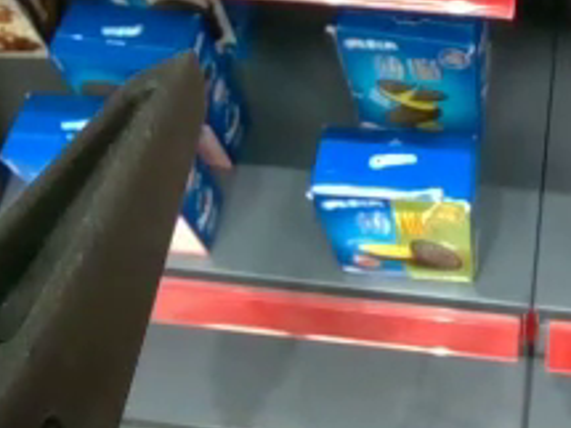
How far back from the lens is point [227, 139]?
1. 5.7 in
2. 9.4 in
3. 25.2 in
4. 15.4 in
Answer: 3. 25.2 in
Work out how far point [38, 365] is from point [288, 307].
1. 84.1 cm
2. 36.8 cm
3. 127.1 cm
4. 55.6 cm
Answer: 4. 55.6 cm
